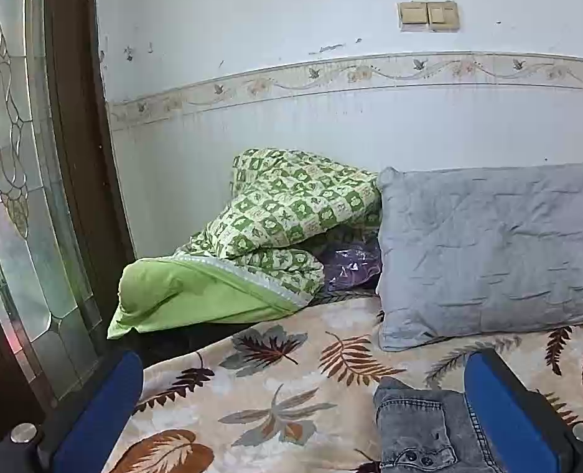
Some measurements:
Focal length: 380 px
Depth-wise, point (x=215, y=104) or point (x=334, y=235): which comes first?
Point (x=334, y=235).

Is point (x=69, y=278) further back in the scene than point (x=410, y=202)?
Yes.

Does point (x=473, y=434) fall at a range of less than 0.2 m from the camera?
No.

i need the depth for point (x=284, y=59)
About 1.035 m.

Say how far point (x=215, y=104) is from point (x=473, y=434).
About 1.093 m.

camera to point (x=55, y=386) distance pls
About 0.884 m.

